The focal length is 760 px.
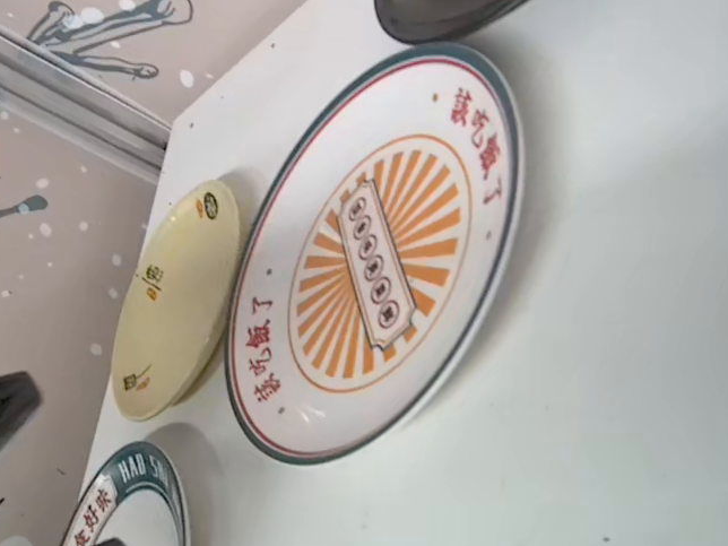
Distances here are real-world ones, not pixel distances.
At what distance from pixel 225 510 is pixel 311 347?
89 millimetres

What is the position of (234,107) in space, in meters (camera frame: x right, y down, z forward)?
(-0.096, -0.111, 0.543)

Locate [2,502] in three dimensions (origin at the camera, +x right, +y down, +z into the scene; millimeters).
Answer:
(-277, 167, 540)

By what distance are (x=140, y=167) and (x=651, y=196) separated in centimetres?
50.7

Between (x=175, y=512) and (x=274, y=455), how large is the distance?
3.61 inches

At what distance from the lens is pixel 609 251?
263mm

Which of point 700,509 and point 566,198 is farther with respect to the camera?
point 566,198

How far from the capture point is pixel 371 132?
1.235 feet

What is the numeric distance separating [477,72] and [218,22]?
0.31m

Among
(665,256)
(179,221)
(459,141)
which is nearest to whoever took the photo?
(665,256)

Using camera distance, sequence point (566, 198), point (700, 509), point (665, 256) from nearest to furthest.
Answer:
point (700, 509)
point (665, 256)
point (566, 198)

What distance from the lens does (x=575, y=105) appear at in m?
0.30

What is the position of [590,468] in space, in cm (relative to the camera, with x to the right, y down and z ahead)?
(6.0, 5.2, 24.0)

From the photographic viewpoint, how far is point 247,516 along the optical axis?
35.6cm

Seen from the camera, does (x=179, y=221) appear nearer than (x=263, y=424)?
No

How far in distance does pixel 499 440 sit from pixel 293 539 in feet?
0.35

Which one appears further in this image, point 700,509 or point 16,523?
point 16,523

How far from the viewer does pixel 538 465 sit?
253 mm

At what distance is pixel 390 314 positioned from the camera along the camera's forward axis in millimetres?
323

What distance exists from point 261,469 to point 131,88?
0.40 metres

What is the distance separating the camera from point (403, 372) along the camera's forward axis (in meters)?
0.30

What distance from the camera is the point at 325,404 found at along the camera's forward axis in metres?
0.33

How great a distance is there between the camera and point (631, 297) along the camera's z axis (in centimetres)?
25.1
